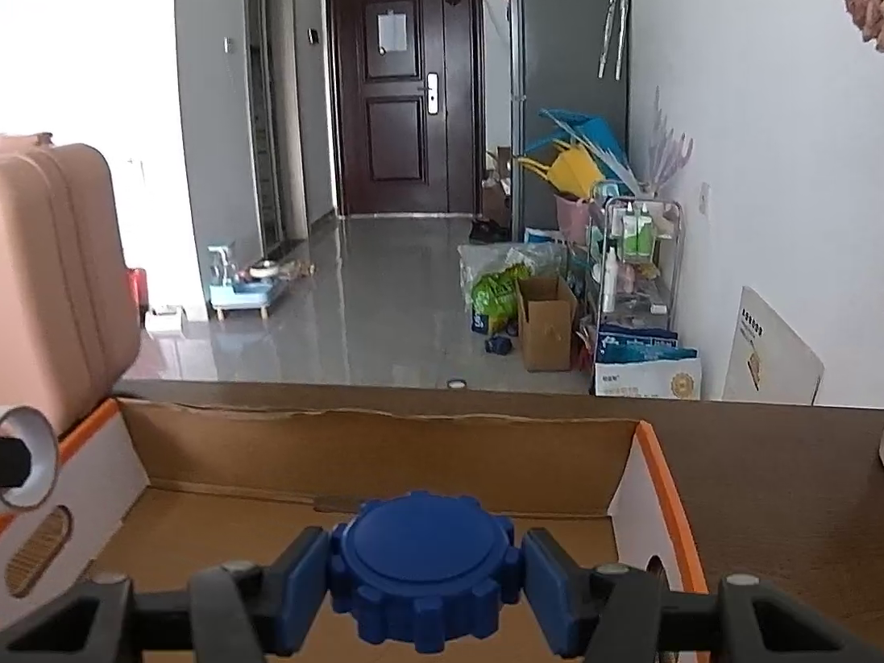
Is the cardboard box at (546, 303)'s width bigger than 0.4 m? no
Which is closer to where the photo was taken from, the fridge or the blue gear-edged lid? The nearer one is the blue gear-edged lid.
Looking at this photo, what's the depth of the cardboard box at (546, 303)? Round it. The cardboard box at (546, 303) sits about 2.1 m away.
